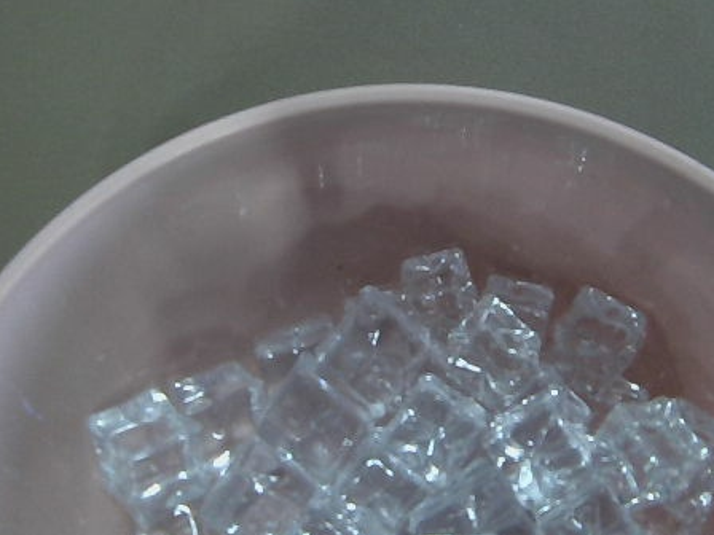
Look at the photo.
Input: How wide is the ice at pixel x=149, y=464, for grasping purposes?
[1] 0.3 inches
[2] 0.5 inches
[3] 1.7 inches
[4] 1.0 inches
Output: 4
Input: How far back from the lens is the ice at pixel x=149, y=464?
[1] 7.5 inches
[2] 5.3 inches
[3] 3.8 inches
Output: 1
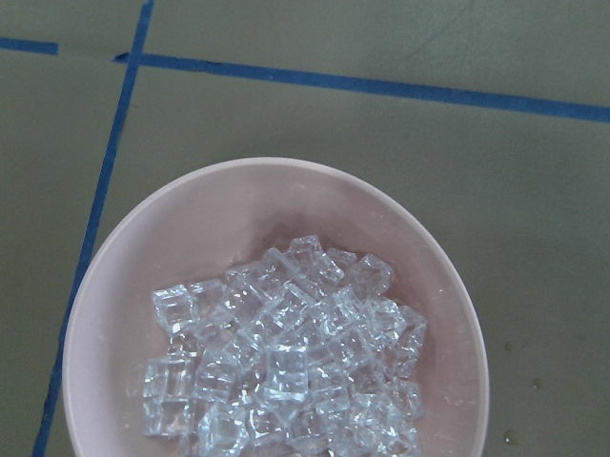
Input: How far back from the lens is the ice at pixel x=174, y=308?
[1] 4.9 inches
[2] 10.7 inches
[3] 1.1 inches
[4] 2.3 inches
Output: 2
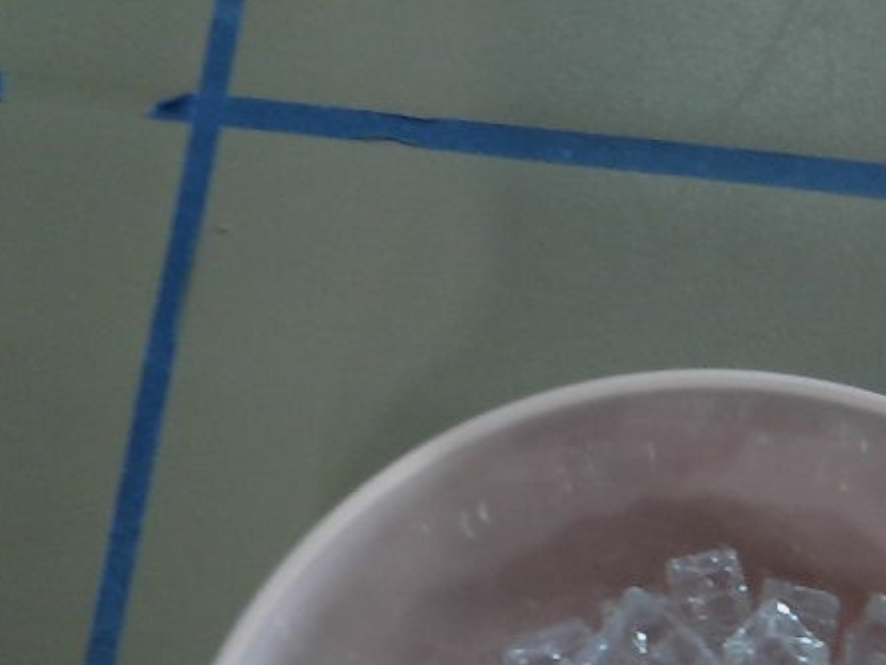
Input: How far back from the lens is the ice at pixel x=709, y=591?
[1] 18.4 inches
[2] 38.5 inches
[3] 8.8 inches
Output: 3
